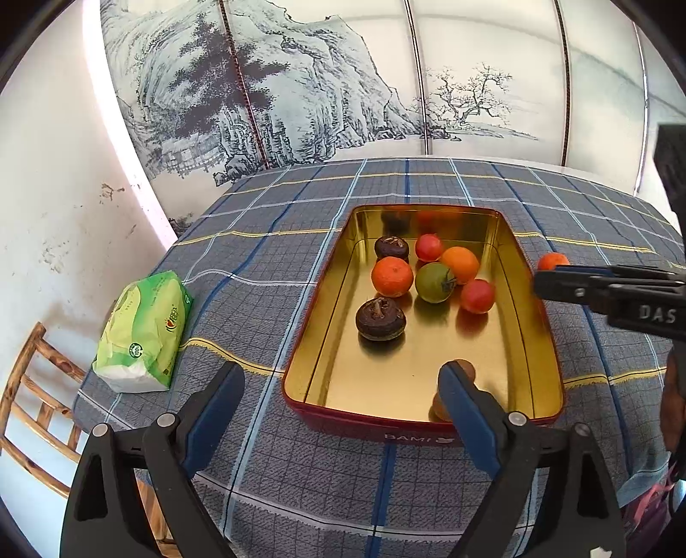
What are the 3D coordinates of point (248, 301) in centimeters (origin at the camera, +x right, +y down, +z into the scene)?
(-10.2, 1.1, 28.1)

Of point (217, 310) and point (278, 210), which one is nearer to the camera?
point (217, 310)

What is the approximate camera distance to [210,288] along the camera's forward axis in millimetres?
285

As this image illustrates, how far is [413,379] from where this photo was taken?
7.42 inches

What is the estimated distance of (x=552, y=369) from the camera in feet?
0.404

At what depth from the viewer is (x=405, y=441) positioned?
0.147 m

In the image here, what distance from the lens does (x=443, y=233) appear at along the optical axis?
0.296m

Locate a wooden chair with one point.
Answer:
[19,365]

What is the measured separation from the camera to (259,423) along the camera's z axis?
0.180m

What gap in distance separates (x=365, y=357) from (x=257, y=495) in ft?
0.456

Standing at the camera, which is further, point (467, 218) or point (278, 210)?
point (278, 210)

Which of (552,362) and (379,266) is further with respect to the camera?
(379,266)

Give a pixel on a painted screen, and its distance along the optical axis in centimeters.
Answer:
[343,77], 54.6 centimeters

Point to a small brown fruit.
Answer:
(465, 369)

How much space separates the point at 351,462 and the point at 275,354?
0.116 metres

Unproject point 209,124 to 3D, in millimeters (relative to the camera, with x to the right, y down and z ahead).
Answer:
(-411, -521, 625)

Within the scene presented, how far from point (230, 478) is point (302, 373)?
0.336ft

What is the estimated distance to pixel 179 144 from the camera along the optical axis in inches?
26.03

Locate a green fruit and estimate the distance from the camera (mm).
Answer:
(435, 283), 217 mm

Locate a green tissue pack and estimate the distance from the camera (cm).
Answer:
(142,333), 20.4 cm

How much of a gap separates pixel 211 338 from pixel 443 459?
0.713 ft

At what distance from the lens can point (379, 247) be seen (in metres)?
0.282
